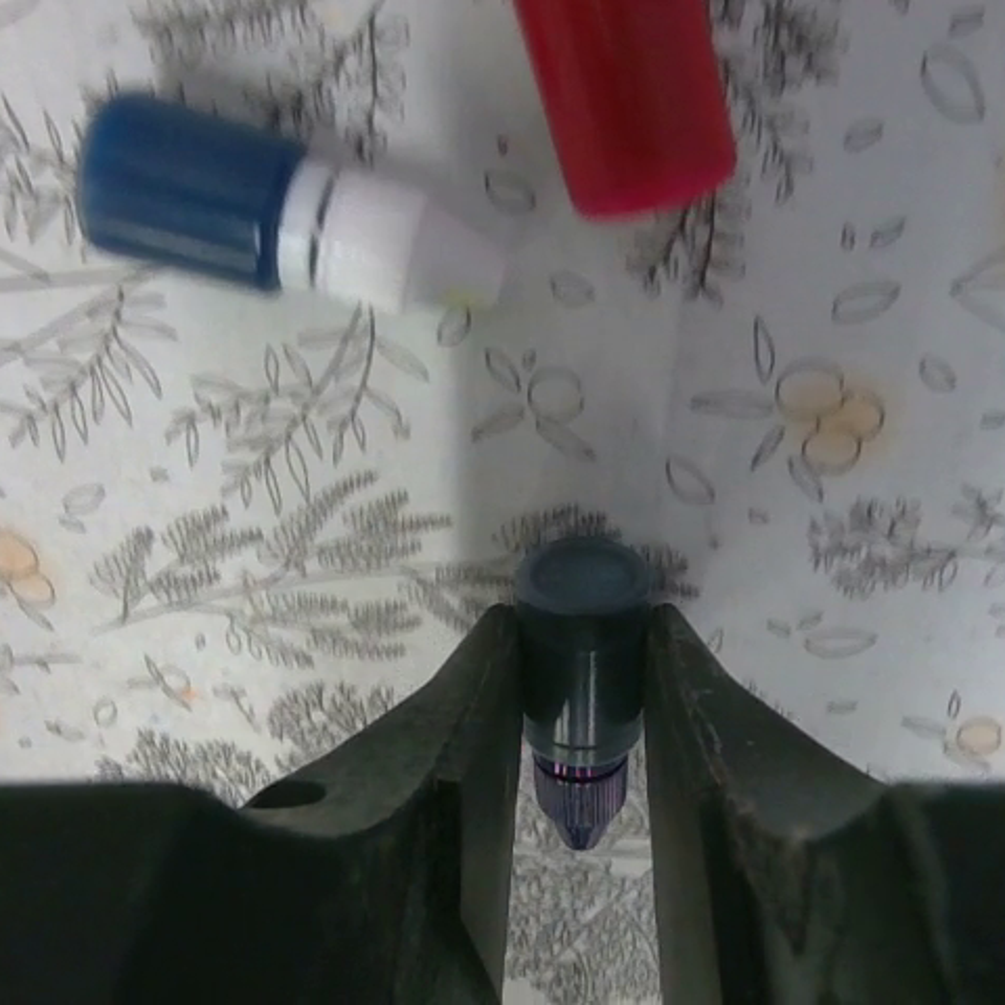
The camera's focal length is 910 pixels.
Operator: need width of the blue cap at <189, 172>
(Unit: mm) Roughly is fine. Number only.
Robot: 23
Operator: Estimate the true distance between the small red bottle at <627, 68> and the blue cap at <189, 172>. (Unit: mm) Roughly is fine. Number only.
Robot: 53
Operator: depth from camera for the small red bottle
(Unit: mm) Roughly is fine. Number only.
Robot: 97
